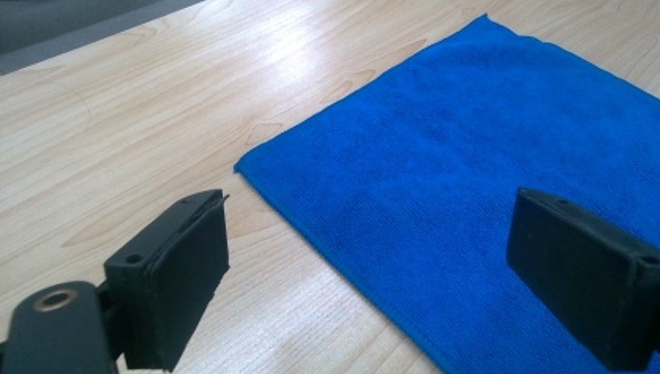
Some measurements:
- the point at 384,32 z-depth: 0.328 meters
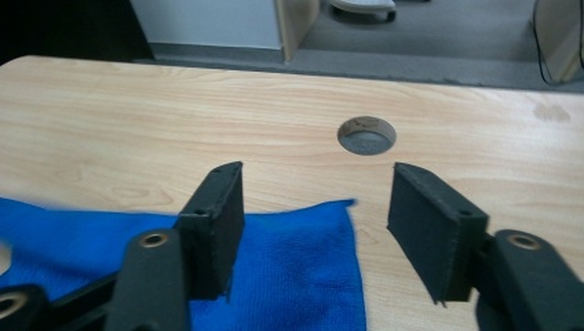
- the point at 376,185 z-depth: 0.223 meters
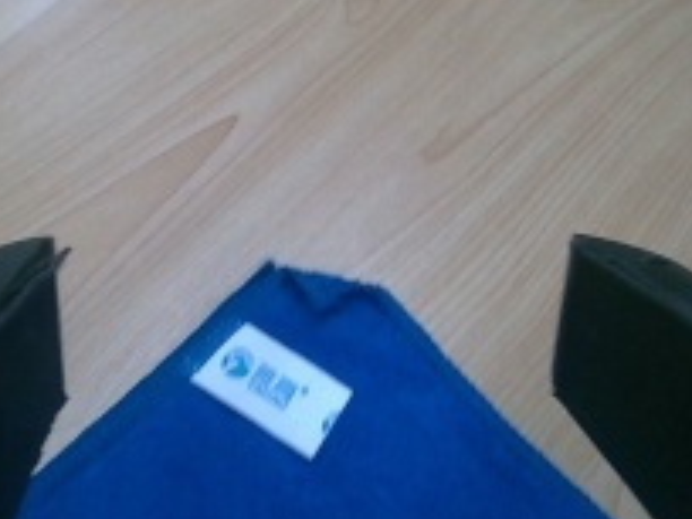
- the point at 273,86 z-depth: 0.245 meters
